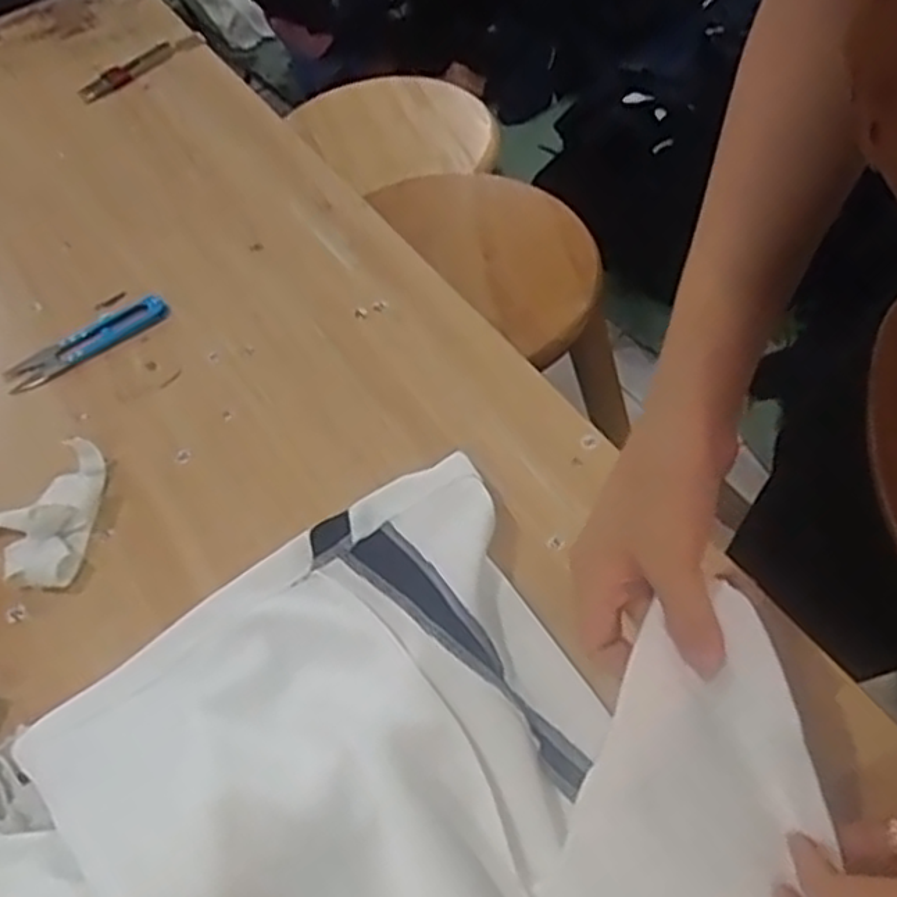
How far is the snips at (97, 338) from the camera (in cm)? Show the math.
Edges: (11, 381), (165, 300)
Physical span ~ 12.6 cm
Apparent span = sqrt((165 - 11)**2 + (381 - 300)**2) = 174 px
Focal length ~ 900 px
Depth = focal length * physical span / apparent span = 900 * 12.6 / 174 = 65.2 cm
